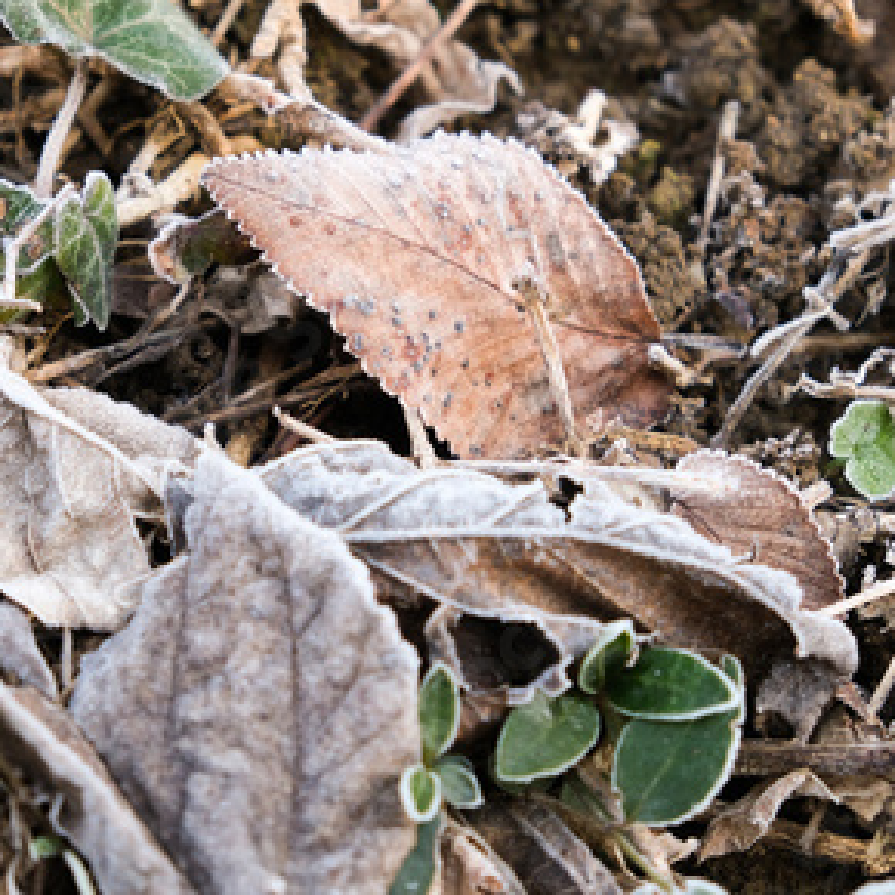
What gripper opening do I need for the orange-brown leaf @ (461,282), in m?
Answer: 0.029 m.
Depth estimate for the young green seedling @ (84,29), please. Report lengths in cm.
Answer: 19.5 cm.
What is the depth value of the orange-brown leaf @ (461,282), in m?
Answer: 0.182 m.
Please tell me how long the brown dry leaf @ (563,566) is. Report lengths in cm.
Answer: 5.7 cm.
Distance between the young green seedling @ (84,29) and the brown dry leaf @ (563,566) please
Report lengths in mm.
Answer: 81 mm.
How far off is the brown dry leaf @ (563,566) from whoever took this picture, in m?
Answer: 0.162 m.
